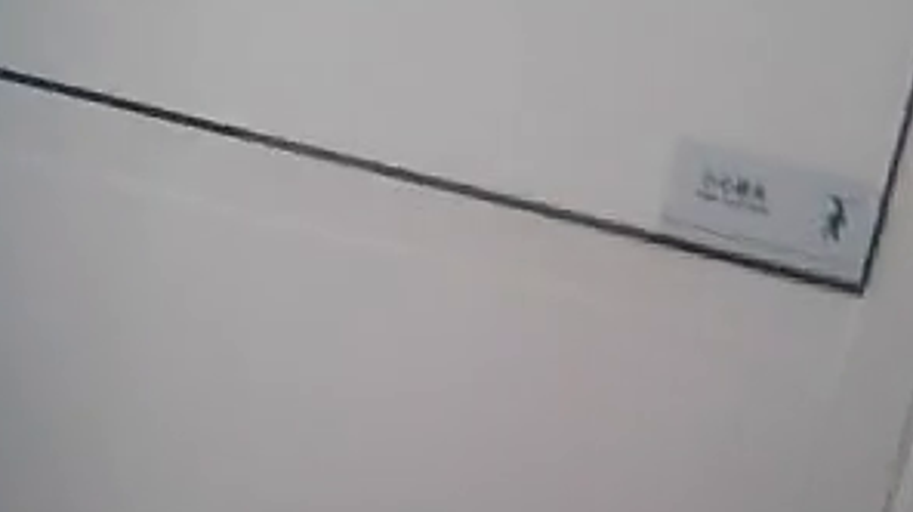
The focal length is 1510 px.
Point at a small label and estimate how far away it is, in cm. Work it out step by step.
Location: (763, 202)
Edge pixels: (669, 186), (872, 240)
Apparent size = √((872 − 669)² + (240 − 186)²) = 210 px
Physical size ≈ 15.6 cm
Depth = focal length × physical size ÷ apparent size = 1510 × 15.6 ÷ 210 = 112.2 cm
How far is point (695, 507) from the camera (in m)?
1.16
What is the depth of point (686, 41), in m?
1.14
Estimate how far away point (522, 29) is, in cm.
115.4
